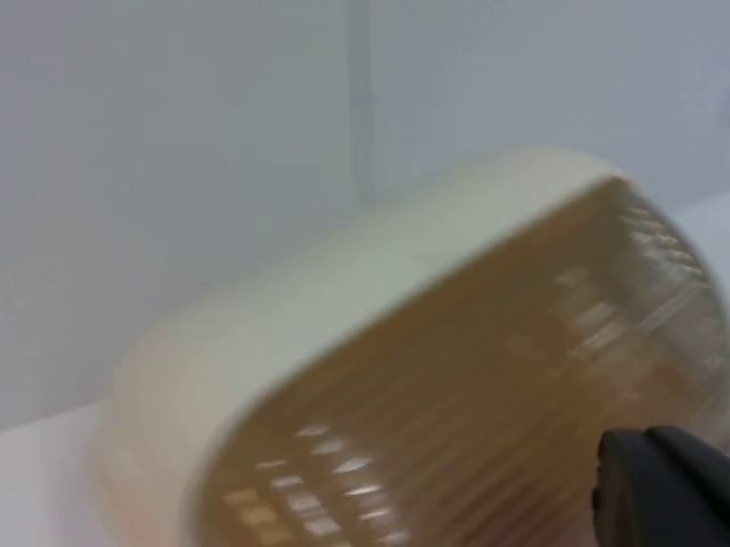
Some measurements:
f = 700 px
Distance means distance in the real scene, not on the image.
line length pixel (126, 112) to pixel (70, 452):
0.276 metres.
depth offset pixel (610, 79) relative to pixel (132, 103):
0.156 metres.
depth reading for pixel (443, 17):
0.461 metres.
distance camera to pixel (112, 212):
0.465 metres.
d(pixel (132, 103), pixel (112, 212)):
0.082 metres.
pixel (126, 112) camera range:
0.419 metres.
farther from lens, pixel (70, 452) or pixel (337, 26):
Pixel (70, 452).
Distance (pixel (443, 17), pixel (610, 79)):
0.185 metres.
